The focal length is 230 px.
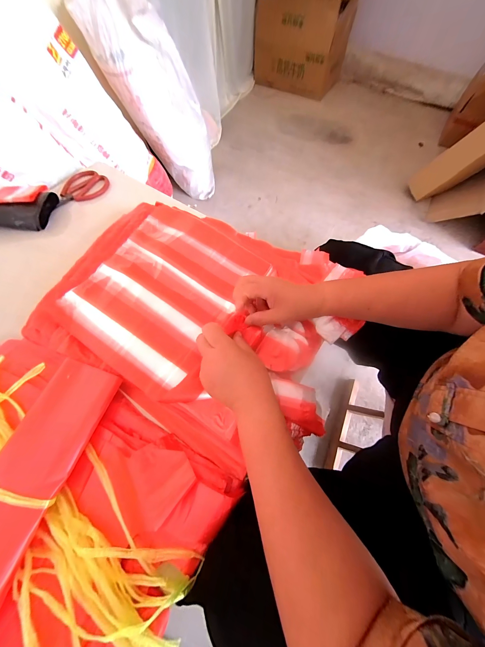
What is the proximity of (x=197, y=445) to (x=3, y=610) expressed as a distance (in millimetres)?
285

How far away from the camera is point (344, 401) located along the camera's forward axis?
0.76 meters

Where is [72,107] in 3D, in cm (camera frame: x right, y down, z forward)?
(-51.3, -65.1, 68.3)

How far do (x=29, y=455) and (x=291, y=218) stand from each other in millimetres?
1199

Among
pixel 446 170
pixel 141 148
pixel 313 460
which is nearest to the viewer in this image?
pixel 313 460

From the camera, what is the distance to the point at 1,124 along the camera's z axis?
1.823 ft

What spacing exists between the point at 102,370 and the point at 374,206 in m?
1.41

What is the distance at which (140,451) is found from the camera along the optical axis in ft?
1.08

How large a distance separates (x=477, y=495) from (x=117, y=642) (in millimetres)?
384

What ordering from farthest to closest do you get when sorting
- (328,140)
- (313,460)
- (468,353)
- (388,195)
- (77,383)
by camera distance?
(328,140)
(388,195)
(313,460)
(77,383)
(468,353)

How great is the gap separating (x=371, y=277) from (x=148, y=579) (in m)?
0.51

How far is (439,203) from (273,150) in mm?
939

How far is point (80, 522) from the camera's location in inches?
11.48

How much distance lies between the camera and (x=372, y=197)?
48.16 inches

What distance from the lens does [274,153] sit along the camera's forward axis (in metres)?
1.36

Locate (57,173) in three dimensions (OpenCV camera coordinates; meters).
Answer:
(-0.545, -0.442, 0.667)

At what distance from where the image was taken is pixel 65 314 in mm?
392

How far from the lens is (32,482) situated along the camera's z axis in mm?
303

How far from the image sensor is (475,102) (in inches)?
44.05

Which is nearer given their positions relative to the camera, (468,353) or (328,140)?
(468,353)

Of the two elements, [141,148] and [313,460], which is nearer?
[313,460]

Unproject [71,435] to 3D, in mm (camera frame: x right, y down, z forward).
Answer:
(-253, 166, 336)

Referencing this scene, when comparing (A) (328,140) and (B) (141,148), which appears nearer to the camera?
(B) (141,148)
